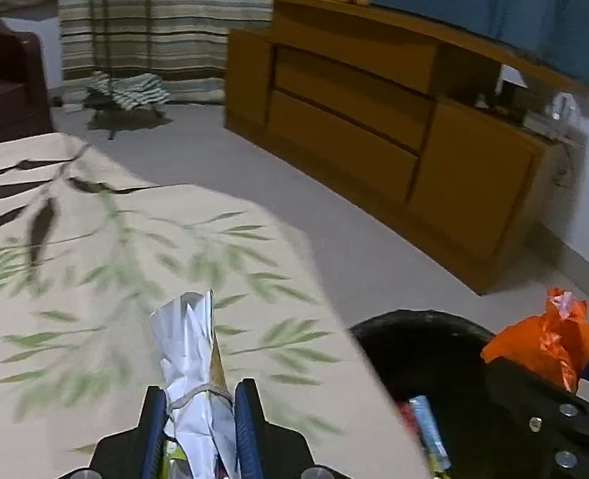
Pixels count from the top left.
The depth of point (x=148, y=448) is 7.9 cm.
Point (x=181, y=80) sits 206.7 cm from the camera.
A straight line from point (x=555, y=292) to point (x=181, y=80) would be 219.1 cm long.
Along the camera's viewing axis, point (x=138, y=32) is 181.0 cm out.
The estimated distance from point (x=28, y=10) to point (x=442, y=160) is 212.4 cm.
Point (x=442, y=160) has a depth from the camera of 119.5 cm.
Looking through the camera, point (x=28, y=10) is about 173.1 cm away.
